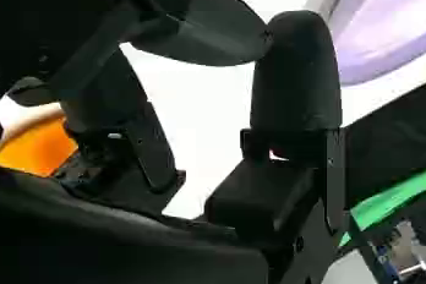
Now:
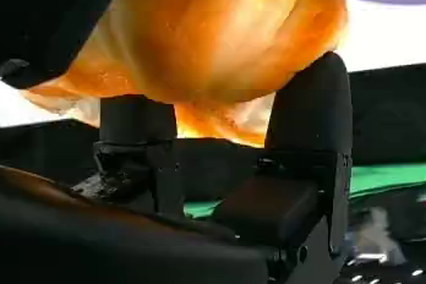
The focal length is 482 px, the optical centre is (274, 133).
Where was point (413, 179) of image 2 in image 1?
[425, 185]
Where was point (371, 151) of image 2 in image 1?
[383, 175]
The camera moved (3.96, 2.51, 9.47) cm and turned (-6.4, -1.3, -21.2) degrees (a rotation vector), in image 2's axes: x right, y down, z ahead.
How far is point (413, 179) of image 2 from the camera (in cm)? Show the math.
Match in image 1: (425, 185)
Lens distortion: small
With the camera's turn undone = (425, 185) rotated by (6.4, 1.3, 21.2) degrees = (416, 185)
Disparity in y = 185 - 179 = 6 px, too small to triangulate
Estimated depth ≈ 96.0 cm
